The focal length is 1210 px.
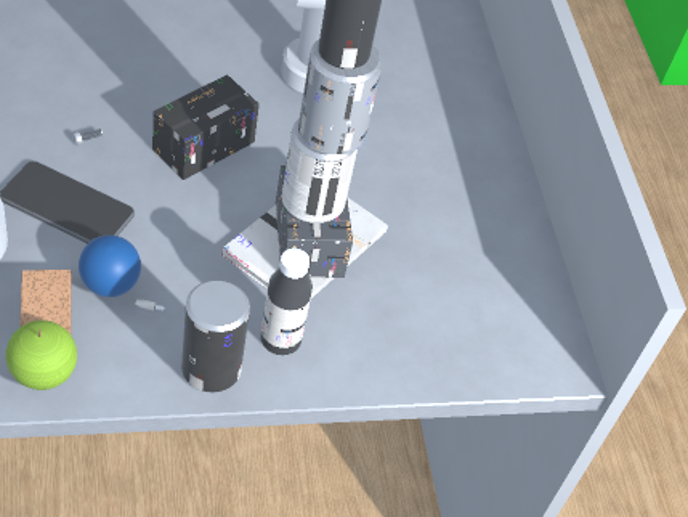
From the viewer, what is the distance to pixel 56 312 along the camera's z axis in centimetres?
130.8

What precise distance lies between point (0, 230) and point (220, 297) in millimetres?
294

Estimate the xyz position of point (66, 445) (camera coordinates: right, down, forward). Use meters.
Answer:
(-0.474, 0.318, 2.028)

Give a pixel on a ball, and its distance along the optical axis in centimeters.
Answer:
(109,265), 131.7 centimeters

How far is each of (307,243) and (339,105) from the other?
0.192 metres

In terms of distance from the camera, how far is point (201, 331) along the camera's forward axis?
1.221 m

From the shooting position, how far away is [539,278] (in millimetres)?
1480

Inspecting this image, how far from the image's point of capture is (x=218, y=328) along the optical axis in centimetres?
121.5

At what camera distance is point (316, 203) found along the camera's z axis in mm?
1347

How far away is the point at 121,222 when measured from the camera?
142.9 cm

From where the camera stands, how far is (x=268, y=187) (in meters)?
1.511

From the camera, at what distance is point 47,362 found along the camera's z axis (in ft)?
4.038

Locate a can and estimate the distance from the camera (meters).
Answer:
(315, 182), 1.322 meters

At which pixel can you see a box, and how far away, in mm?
(47, 297), 1318 mm

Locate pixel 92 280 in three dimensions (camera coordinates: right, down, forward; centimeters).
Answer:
(-27.8, 2.4, 132.4)

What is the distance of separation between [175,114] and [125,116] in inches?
4.45

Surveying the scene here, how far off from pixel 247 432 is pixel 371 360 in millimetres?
782
